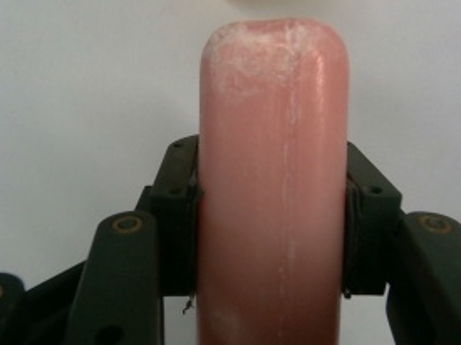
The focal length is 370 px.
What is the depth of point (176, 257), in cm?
7.7
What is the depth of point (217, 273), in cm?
7.6
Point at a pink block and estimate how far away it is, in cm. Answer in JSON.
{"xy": [274, 62], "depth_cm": 6.9}
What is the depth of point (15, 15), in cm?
21.8
